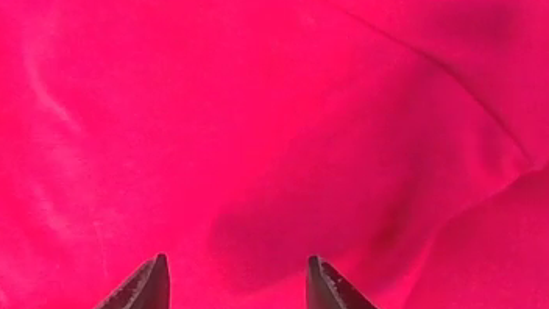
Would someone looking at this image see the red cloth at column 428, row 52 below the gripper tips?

no

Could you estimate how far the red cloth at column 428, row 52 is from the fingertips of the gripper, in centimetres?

7

